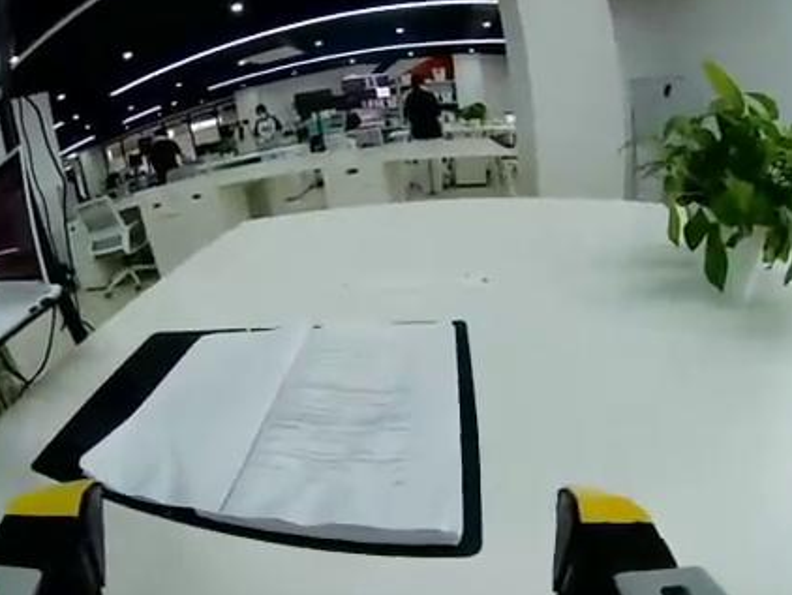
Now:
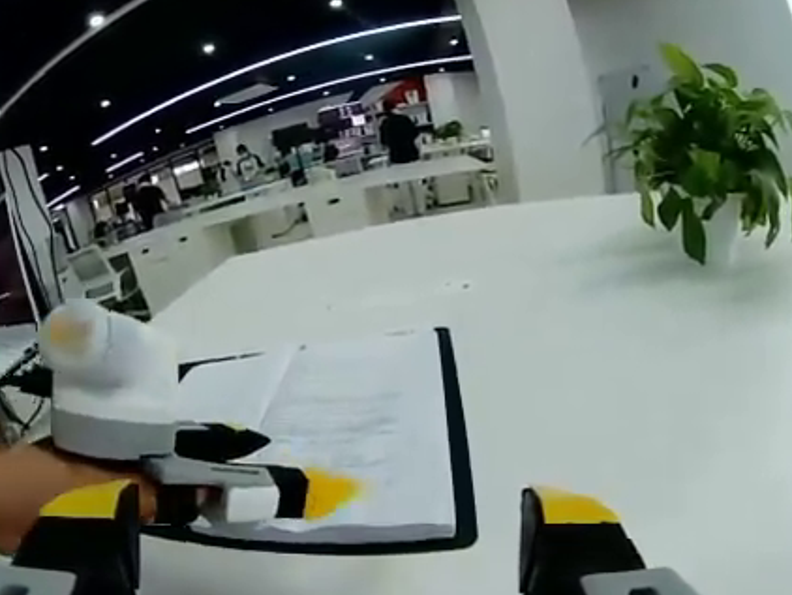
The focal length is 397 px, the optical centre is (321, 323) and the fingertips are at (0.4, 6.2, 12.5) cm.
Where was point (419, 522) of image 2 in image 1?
[426, 527]
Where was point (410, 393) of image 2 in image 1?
[425, 388]
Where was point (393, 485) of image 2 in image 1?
[403, 485]
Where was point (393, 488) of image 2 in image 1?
[402, 489]
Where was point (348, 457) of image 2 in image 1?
[359, 451]
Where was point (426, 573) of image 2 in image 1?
[430, 577]
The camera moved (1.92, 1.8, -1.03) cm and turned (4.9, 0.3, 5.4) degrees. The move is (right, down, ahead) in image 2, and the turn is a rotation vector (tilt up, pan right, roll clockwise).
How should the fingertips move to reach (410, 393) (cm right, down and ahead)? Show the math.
Same point in image 1: (425, 388)
Lens distortion: too large to triangulate
Estimated depth ≈ 38.1 cm
Right of the camera ≈ 8.7 cm
Down from the camera ≈ 6.8 cm
Offset = (right, down, depth) − fingertips = (8.7, 6.8, 38.1) − (0.4, 6.2, 12.5) = (8.3, 0.6, 25.6) cm
Is that point where the fingertips would close? no
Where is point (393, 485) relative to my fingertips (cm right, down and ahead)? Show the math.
Same point in image 1: (403, 485)
Lens distortion: small
Without the rotation = (403, 485) rotated by (-4.9, -0.3, -5.4) degrees = (421, 517)
Shift in y = 517 − 485 = 32 px
Pixels from centre = 517 − 323 = 194 px
Depth = (focal length × move down − pixels from centre × move ahead) / shift = (397 × 1.8 − 194 × (-1.03)) / 32 = (714.6 − (-199.82)) / 32 = 914.42 / 32 = 28.6 cm
Right of the camera ≈ 5.5 cm
Down from the camera ≈ 12.5 cm
Offset = (right, down, depth) − fingertips = (5.5, 12.5, 28.6) − (0.4, 6.2, 12.5) = (5.1, 6.3, 16.1) cm
Is that point where the fingertips would close? no
